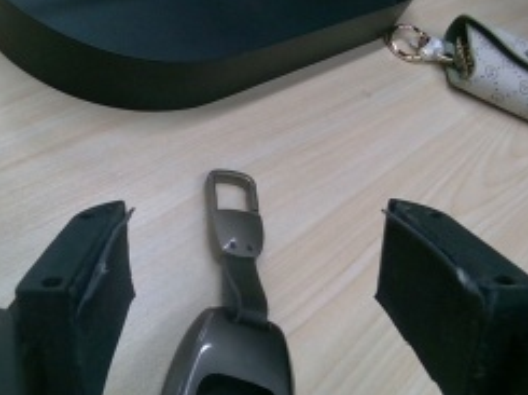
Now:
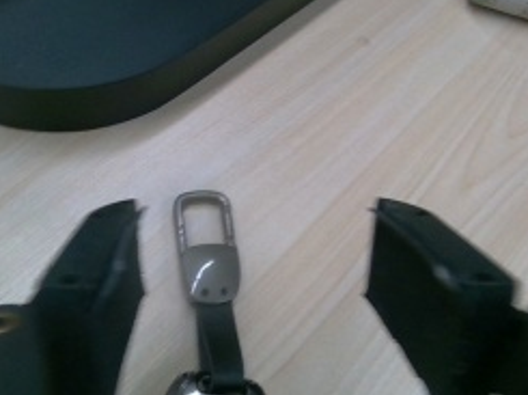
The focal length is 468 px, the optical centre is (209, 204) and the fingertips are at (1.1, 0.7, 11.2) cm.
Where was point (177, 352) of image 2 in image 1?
[204, 295]
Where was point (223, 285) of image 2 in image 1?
[248, 244]
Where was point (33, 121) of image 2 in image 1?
[89, 91]
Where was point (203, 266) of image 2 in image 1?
[231, 226]
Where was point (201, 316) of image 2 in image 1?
[228, 265]
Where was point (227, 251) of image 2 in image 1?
[252, 218]
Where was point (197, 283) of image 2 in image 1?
[225, 238]
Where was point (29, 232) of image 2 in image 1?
[75, 176]
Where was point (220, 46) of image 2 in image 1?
[256, 65]
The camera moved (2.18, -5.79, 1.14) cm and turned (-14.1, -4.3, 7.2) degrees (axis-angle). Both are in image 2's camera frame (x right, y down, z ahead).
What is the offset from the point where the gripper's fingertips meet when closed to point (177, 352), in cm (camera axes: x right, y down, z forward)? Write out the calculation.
Match in image 1: (204, 295)
Lens distortion: small
Corrected for the turn = (204, 295) rotated by (14.1, 4.3, -7.2) degrees = (243, 177)
Parallax in y = 177 − 352 = -175 px
Pixels from centre = 177 − 204 = -27 px
Depth = (focal length × move down − pixels from centre × move ahead) / parallax = (468 × (-5.79) − (-27) × 1.14) / (-175) = (-2709.72 − (-30.78)) / (-175) = -2678.94 / (-175) = 15.3 cm
Right of the camera = (x − centre x) × depth / focal length = (177 − 209) × 15.3 / 468 = -1.0 cm
Down from the camera = (y − centre y) × depth / focal length = (352 − 204) × 15.3 / 468 = 4.8 cm
Offset = (right, down, depth) − fingertips = (-1.0, 4.8, 15.3) − (1.1, 0.7, 11.2) = (-2.1, 4.1, 4.1) cm
Between the fingers? no
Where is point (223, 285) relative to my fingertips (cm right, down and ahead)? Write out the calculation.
Match in image 1: (248, 244)
Lens distortion: small
Corrected for the turn = (248, 244) rotated by (14.1, 4.3, -7.2) degrees = (282, 121)
Parallax in y = 121 − 285 = -164 px
Pixels from centre = 121 − 204 = -83 px
Depth = (focal length × move down − pixels from centre × move ahead) / parallax = (468 × (-5.79) − (-83) × 1.14) / (-164) = (-2709.72 − (-94.62)) / (-164) = -2615.1 / (-164) = 15.9 cm
Right of the camera = (x − centre x) × depth / focal length = (223 − 209) × 15.9 / 468 = 0.5 cm
Down from the camera = (y − centre y) × depth / focal length = (285 − 204) × 15.9 / 468 = 2.8 cm
Offset = (right, down, depth) − fingertips = (0.5, 2.8, 15.9) − (1.1, 0.7, 11.2) = (-0.6, 2.1, 4.7) cm
Between the fingers? no
